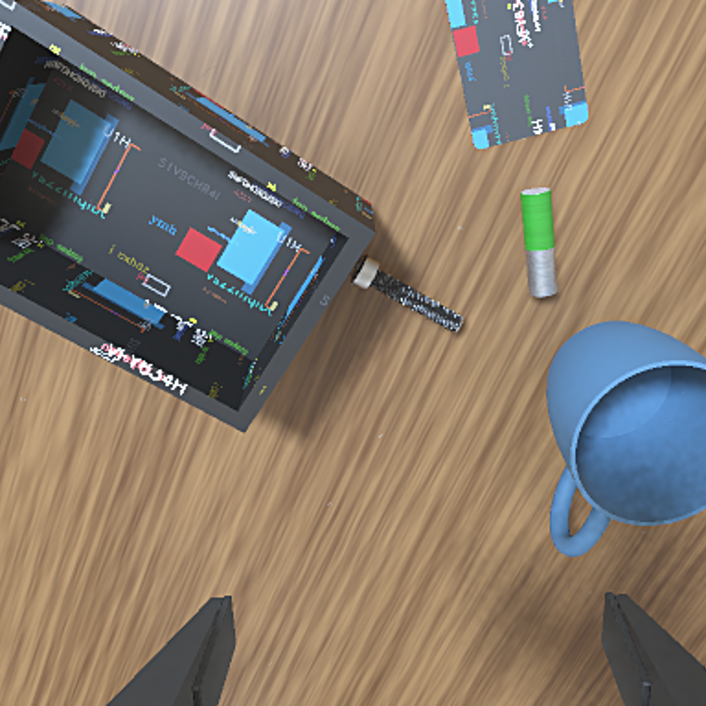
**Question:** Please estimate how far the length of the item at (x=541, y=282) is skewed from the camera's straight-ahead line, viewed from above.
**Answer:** roughly 9 degrees

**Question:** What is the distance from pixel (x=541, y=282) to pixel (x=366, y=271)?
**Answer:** roughly 8.4 cm

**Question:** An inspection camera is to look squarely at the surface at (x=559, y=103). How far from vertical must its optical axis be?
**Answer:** roughly 0 degrees

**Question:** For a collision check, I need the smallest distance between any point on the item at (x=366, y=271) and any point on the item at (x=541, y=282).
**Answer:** roughly 3.4 cm

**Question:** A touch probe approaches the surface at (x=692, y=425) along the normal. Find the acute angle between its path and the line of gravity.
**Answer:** roughly 83 degrees

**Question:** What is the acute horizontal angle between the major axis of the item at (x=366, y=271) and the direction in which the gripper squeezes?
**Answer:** roughly 32 degrees

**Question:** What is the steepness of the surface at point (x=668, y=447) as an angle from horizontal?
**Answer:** roughly 83 degrees

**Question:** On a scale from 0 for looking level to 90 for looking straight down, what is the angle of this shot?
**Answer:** roughly 69 degrees

